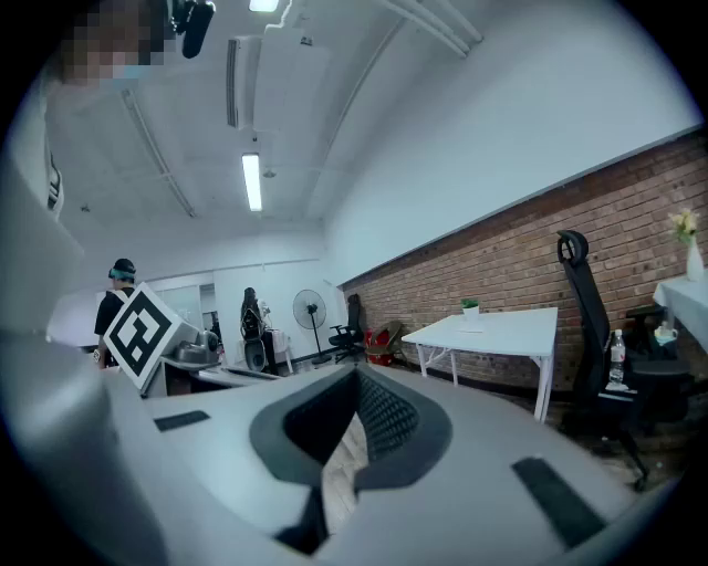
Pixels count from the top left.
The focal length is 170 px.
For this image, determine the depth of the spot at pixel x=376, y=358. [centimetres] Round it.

It's roughly 222 cm from the lens.

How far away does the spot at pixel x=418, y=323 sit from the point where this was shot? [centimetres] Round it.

Roughly 184 cm.

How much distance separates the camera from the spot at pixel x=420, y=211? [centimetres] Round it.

145 cm from the camera.

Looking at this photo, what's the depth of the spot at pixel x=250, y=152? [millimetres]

That's 1865 mm.

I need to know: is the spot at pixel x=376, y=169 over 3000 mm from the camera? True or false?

False

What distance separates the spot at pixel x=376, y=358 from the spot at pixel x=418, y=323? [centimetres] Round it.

The distance is about 83 cm.

